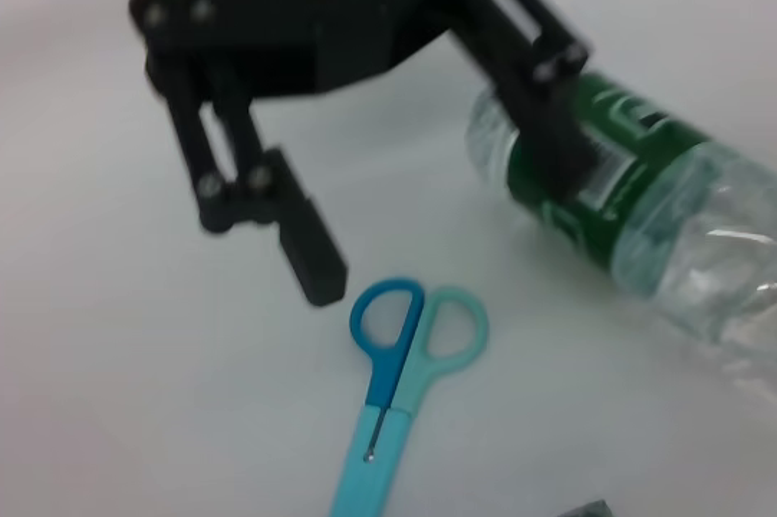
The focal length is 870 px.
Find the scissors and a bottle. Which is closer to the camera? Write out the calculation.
Scissors: at (407, 368), depth ≈ 31.8 cm
Bottle: at (694, 227), depth ≈ 27.3 cm
Comparison: 27.3 < 31.8
Answer: bottle
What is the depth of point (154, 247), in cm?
38.5
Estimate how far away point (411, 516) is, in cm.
29.1
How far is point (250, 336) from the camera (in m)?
0.347
